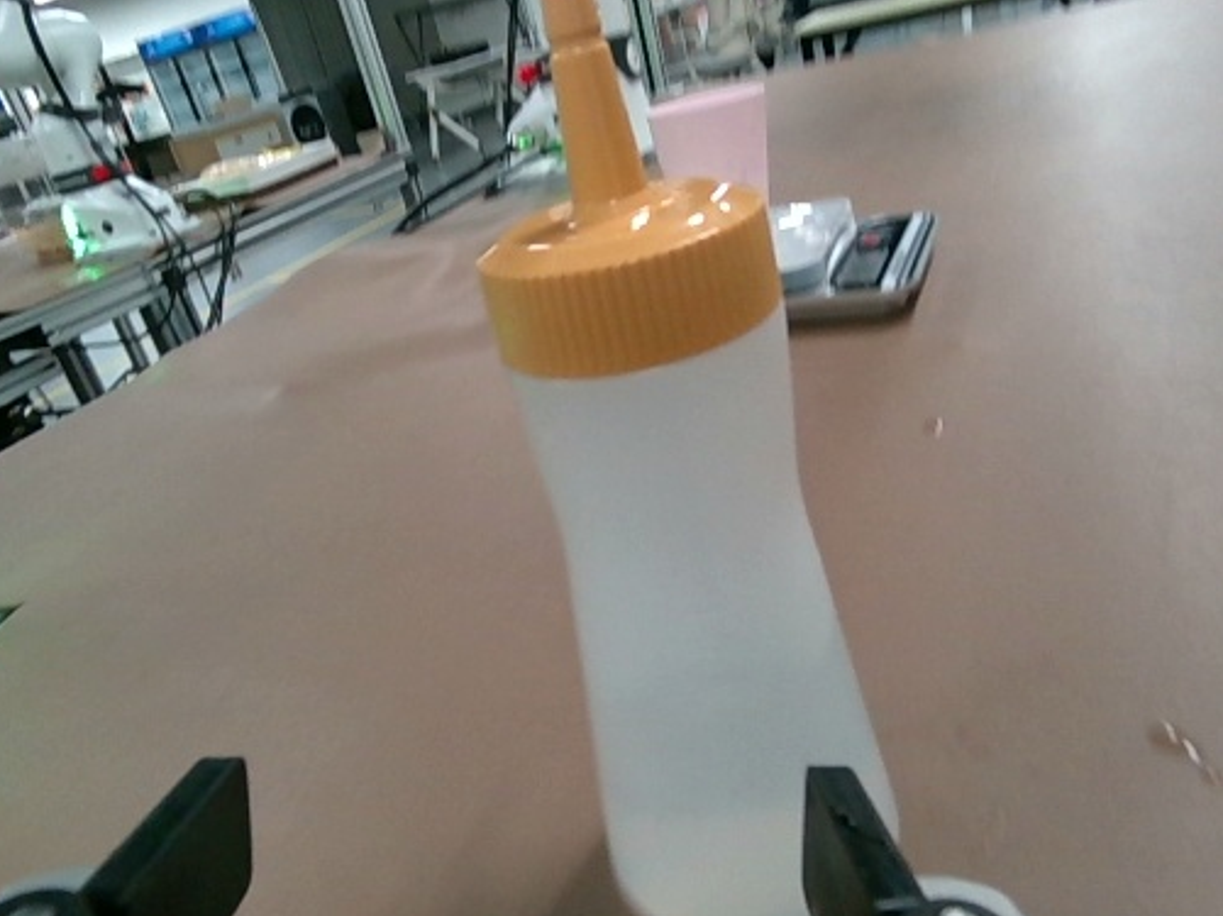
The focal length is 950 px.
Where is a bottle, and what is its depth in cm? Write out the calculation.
Pixel: (692, 633)
Edge pixels: (547, 496), (795, 442)
Size in pixels = √((795 − 547)² + (496 − 442)²) = 254 px
Actual size ≈ 4.7 cm
Distance from the camera = focal length × actual size ÷ size in pixels = 950 × 4.7 ÷ 254 = 17.6 cm
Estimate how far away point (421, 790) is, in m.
0.28
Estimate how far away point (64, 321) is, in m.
1.40
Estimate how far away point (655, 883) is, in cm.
20.6
